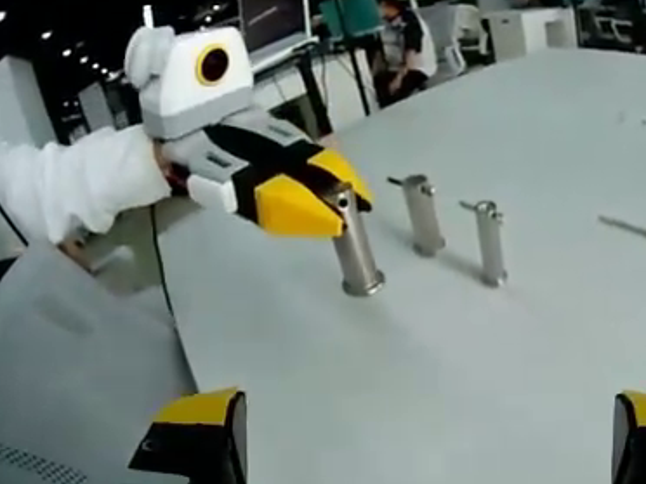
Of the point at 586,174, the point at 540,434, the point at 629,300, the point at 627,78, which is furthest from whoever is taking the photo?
the point at 627,78

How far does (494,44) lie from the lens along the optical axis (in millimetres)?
2803

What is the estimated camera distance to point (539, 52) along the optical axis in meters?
0.843

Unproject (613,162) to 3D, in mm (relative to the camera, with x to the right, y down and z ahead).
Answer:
(299, -86, 292)

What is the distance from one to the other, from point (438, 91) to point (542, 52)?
45.5cm

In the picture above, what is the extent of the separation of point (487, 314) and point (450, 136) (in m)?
0.334

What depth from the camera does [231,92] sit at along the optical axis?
0.764ft

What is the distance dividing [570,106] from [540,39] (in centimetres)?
312.3

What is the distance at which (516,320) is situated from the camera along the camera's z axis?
203 millimetres

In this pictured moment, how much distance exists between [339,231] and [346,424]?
109 millimetres

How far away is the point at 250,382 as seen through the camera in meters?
0.247

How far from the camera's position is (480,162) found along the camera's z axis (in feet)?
1.268

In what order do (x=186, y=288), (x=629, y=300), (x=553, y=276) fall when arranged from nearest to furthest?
(x=629, y=300) < (x=553, y=276) < (x=186, y=288)

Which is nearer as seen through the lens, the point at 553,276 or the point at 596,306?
the point at 596,306

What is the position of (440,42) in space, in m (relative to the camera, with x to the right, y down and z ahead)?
(0.805, -1.506, 2.373)

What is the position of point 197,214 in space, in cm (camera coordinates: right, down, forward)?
(-20.6, -4.3, 57.5)

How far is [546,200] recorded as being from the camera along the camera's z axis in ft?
0.941

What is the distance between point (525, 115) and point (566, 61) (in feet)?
1.483

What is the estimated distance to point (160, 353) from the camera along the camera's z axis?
302mm

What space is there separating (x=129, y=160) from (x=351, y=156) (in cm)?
34.1

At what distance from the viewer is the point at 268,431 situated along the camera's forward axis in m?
0.208

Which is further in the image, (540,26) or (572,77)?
(540,26)

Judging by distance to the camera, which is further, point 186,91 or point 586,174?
point 586,174
